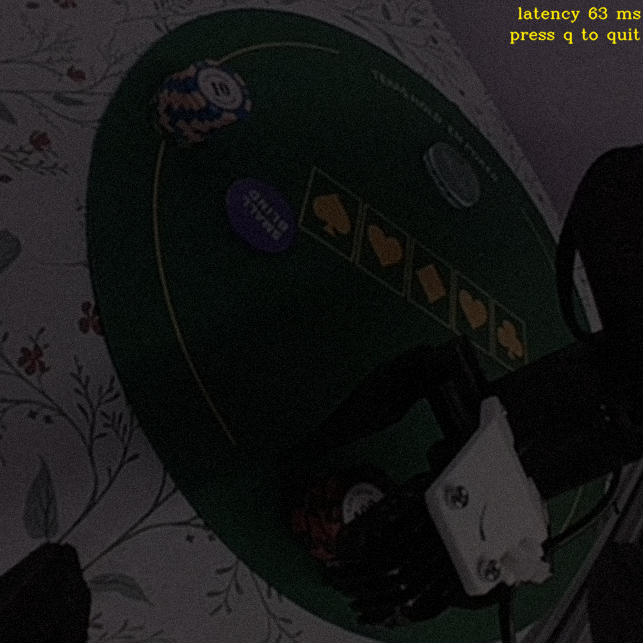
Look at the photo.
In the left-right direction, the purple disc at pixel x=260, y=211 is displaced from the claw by 0.044 meters left.
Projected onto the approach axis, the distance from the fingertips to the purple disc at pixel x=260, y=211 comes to 0.261 meters.
